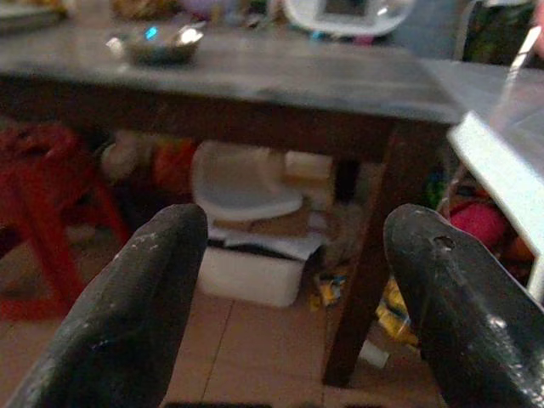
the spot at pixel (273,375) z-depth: 82.2 centimetres
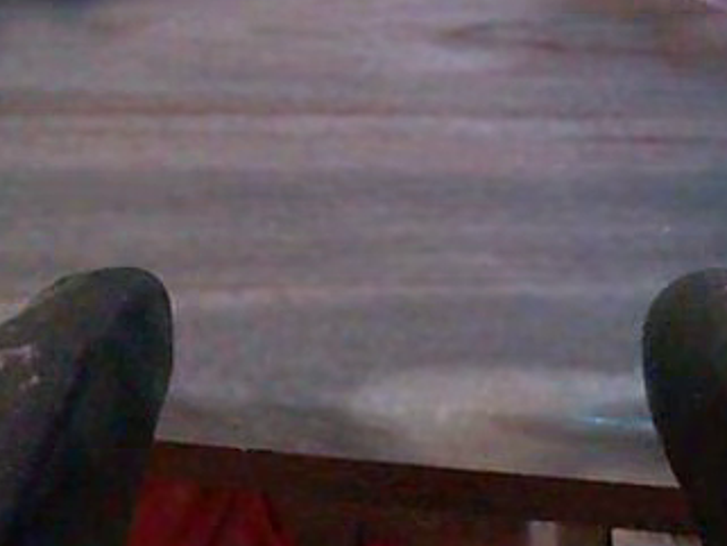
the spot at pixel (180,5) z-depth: 23.3 centimetres
